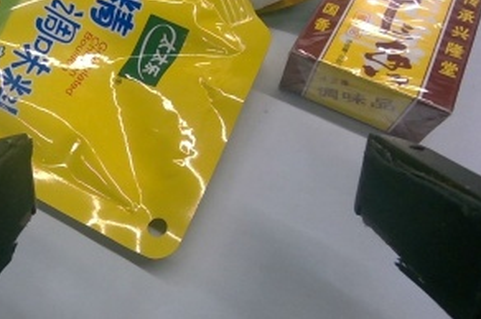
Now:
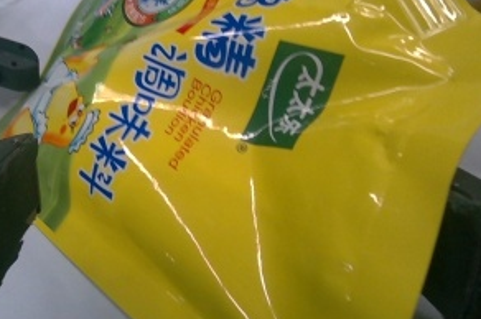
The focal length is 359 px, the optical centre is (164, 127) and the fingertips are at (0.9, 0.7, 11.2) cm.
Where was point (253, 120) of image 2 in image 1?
[127, 64]
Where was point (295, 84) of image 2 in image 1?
[158, 44]
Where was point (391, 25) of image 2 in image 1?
[215, 15]
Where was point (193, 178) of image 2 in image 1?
[84, 102]
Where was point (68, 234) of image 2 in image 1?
out of view
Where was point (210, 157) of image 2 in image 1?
[96, 87]
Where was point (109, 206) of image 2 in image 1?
[13, 120]
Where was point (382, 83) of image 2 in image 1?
[209, 50]
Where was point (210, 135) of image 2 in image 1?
[96, 73]
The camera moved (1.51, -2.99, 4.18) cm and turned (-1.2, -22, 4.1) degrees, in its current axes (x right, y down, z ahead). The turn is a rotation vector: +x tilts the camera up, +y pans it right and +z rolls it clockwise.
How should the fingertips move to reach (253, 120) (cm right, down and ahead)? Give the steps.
In image 1: (127, 64)
Lens distortion: small
Without the rotation = (127, 64) rotated by (1.2, 22, -4.1) degrees = (263, 52)
Parallax in y = 52 - 120 = -68 px
Pixels from centre = 52 - 127 = -75 px
Depth = (focal length * move down - pixels from centre * move ahead) / parallax = (359 * (-2.99) - (-75) * 4.18) / (-68) = (-1073.41 - (-313.5)) / (-68) = -759.91 / (-68) = 11.2 cm
Right of the camera = (x - centre x) * depth / focal length = (253 - 164) * 11.2 / 359 = 2.8 cm
Down from the camera = (y - centre y) * depth / focal length = (120 - 127) * 11.2 / 359 = -0.2 cm
Offset = (right, down, depth) - fingertips = (2.8, -0.2, 11.2) - (0.9, 0.7, 11.2) = (1.9, -0.9, 0.0) cm
Between the fingers? yes
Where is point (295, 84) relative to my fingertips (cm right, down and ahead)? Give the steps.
In image 1: (158, 44)
Lens distortion: small
Without the rotation = (158, 44) rotated by (1.2, 22, -4.1) degrees = (295, 25)
Parallax in y = 25 - 84 = -59 px
Pixels from centre = 25 - 127 = -102 px
Depth = (focal length * move down - pixels from centre * move ahead) / parallax = (359 * (-2.99) - (-102) * 4.18) / (-59) = (-1073.41 - (-426.36)) / (-59) = -647.05 / (-59) = 11.0 cm
Right of the camera = (x - centre x) * depth / focal length = (295 - 164) * 11.0 / 359 = 4.0 cm
Down from the camera = (y - centre y) * depth / focal length = (84 - 127) * 11.0 / 359 = -1.3 cm
Offset = (right, down, depth) - fingertips = (4.0, -1.3, 11.0) - (0.9, 0.7, 11.2) = (3.1, -2.0, -0.2) cm
Between the fingers? no
